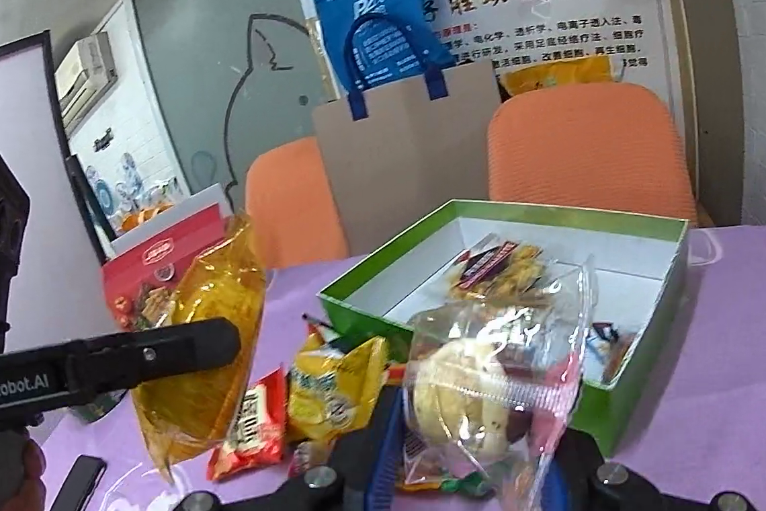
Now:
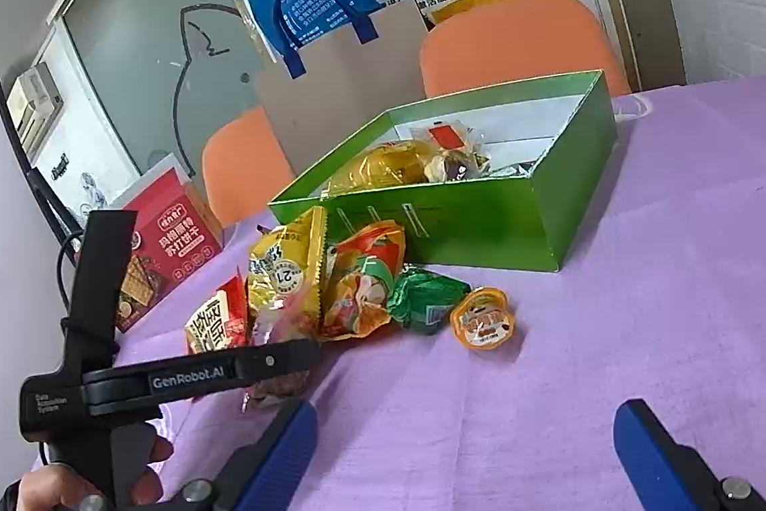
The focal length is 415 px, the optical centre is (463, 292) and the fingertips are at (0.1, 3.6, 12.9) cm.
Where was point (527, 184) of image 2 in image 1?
[606, 392]
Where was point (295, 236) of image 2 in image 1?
[353, 370]
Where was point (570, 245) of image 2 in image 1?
[626, 426]
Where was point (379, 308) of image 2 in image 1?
[431, 468]
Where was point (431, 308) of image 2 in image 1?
[484, 483]
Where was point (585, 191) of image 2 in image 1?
[648, 364]
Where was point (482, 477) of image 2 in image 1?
out of view
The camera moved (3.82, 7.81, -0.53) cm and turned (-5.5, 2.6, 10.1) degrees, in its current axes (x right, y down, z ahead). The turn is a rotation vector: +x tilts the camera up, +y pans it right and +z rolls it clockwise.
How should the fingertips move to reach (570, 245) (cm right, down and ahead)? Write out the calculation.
In image 1: (626, 426)
Lens distortion: too large to triangulate
Estimated depth ≈ 26.8 cm
Right of the camera ≈ 7.1 cm
Down from the camera ≈ -3.1 cm
From the fingertips = (right, down, depth) − fingertips = (7.1, -3.1, 26.8) − (0.1, 3.6, 12.9) = (7.0, -6.7, 13.9) cm
If I closed now, would that point be between the fingertips? no
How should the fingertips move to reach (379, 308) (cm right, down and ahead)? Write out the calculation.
In image 1: (431, 468)
Lens distortion: too large to triangulate
Estimated depth ≈ 25.5 cm
Right of the camera = (x − centre x) × depth / focal length = (379 − 463) × 25.5 / 415 = -5.2 cm
Down from the camera = (y − centre y) × depth / focal length = (308 − 292) × 25.5 / 415 = 1.0 cm
From the fingertips = (right, down, depth) − fingertips = (-5.2, 1.0, 25.5) − (0.1, 3.6, 12.9) = (-5.3, -2.6, 12.6) cm
If I closed now, would that point be between the fingertips? no
